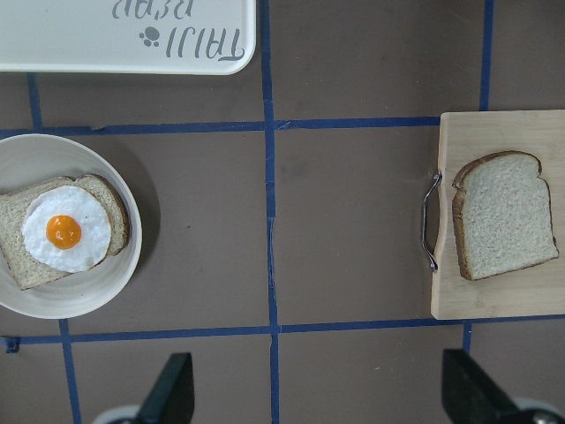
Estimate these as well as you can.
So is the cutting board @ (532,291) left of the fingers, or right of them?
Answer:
Right.
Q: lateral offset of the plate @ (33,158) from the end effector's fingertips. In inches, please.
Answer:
10.8 in left.
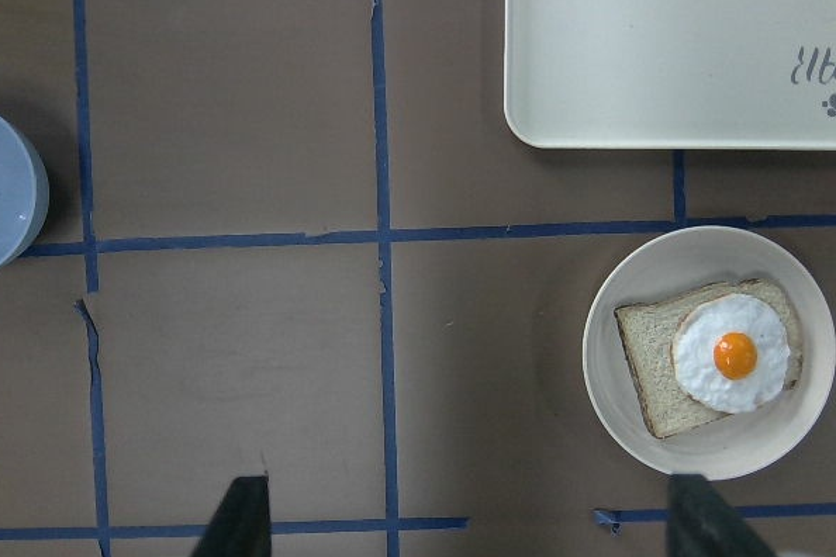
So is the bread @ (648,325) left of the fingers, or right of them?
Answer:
Right.
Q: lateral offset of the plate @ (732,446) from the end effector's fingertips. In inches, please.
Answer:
9.5 in right.
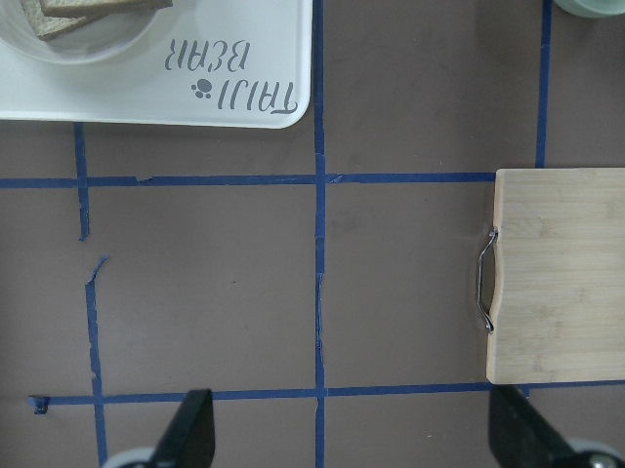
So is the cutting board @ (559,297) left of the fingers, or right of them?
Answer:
Right.
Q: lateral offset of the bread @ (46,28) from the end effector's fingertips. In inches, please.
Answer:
10.4 in left.
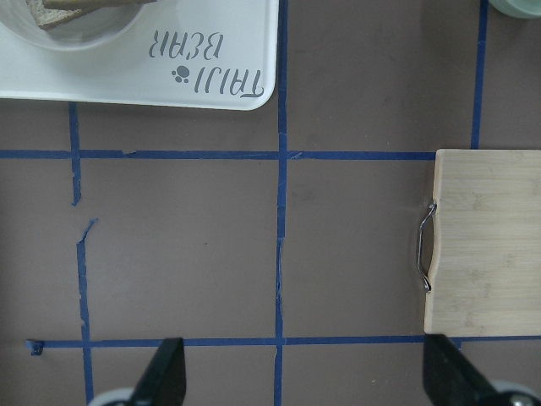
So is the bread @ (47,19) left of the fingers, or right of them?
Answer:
Left.
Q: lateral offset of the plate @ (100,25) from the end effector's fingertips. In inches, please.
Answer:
8.0 in left.
